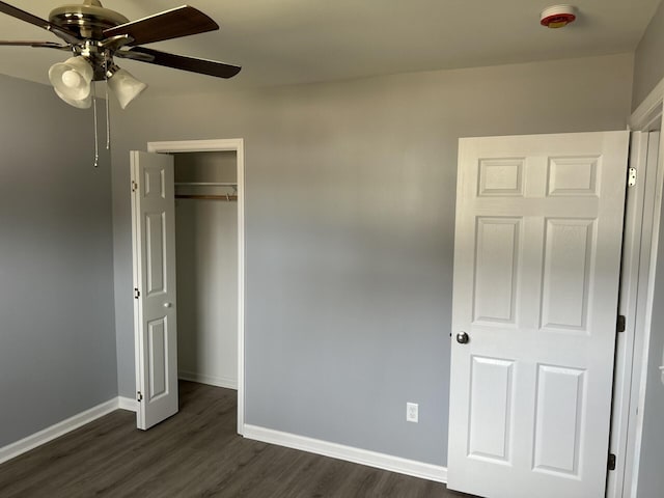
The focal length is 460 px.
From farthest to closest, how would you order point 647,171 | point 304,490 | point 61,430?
point 61,430 > point 304,490 > point 647,171

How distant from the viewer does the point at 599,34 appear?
2.11 metres

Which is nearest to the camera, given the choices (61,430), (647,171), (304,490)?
(647,171)

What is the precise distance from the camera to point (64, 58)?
2.64 meters

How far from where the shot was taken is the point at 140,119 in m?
3.63

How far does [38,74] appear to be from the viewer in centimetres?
298

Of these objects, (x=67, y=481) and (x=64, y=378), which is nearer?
(x=67, y=481)

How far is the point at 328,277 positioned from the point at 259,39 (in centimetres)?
152

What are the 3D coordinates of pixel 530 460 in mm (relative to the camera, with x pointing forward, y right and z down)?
(2562, 1107, 1177)

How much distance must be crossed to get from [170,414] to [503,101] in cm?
336

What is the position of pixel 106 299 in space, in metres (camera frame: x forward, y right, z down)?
(3.74, -1.84, 0.41)

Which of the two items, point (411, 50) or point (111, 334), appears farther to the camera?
point (111, 334)

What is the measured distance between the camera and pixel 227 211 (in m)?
4.20

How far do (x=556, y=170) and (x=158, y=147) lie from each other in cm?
281

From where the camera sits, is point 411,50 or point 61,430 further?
point 61,430

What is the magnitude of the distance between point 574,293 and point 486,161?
0.84 m

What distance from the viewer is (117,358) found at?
12.7 ft

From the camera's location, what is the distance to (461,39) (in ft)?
7.29

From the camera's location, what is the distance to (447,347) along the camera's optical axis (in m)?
2.83

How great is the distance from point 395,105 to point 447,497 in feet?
7.81

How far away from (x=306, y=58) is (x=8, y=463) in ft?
10.5

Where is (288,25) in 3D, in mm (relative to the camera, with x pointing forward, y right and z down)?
(2057, -193, -1000)

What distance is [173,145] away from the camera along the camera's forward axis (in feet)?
11.5
